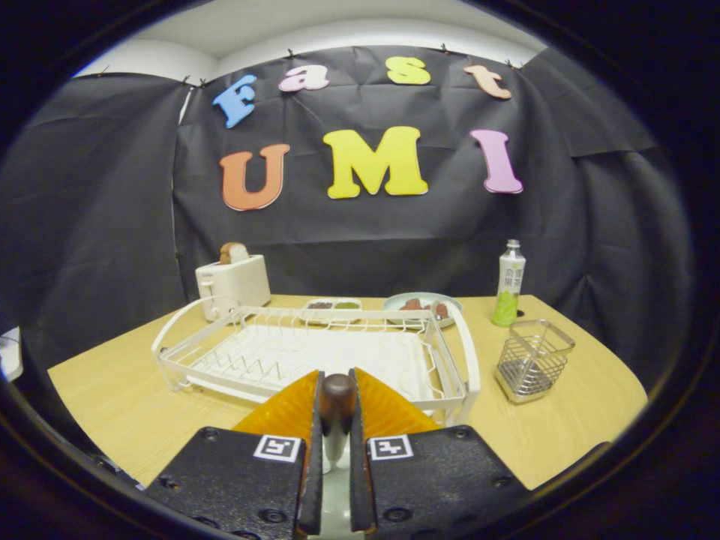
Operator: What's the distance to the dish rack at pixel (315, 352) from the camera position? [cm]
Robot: 38.7 centimetres
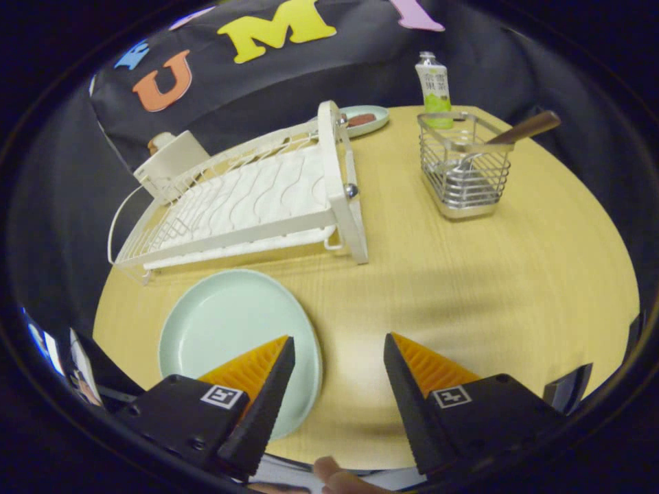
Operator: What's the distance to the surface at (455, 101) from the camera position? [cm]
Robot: 48.2 centimetres
